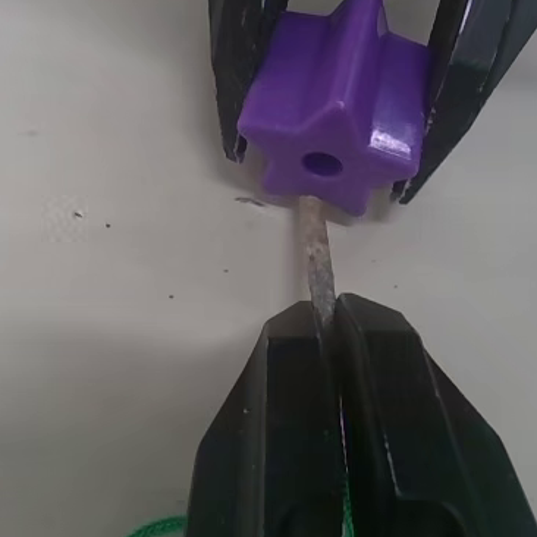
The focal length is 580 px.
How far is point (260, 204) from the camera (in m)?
0.12
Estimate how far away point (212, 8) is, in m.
0.10
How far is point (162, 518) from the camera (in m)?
0.10
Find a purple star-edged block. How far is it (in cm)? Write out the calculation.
Location: (338, 103)
Edges: (258, 72), (426, 117)
Size in pixels = sqrt((426 - 258)^2 + (117 - 72)^2) = 174 px
True size: about 3.0 cm
Depth = focal length * true size / size in pixels = 580 * 3.0 / 174 = 10.0 cm
